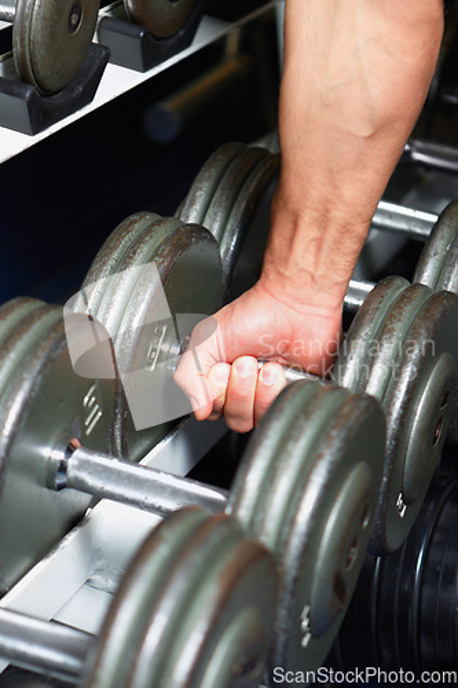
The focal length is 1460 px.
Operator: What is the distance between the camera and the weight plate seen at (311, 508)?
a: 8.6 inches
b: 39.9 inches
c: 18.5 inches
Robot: b
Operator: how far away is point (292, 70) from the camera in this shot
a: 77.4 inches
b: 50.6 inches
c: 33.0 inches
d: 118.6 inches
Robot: b
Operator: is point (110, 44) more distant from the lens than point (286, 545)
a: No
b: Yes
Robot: b
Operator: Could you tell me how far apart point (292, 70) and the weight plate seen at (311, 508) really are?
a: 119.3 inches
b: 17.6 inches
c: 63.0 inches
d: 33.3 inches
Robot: b
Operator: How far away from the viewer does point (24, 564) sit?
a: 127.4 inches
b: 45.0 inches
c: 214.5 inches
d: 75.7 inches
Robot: b
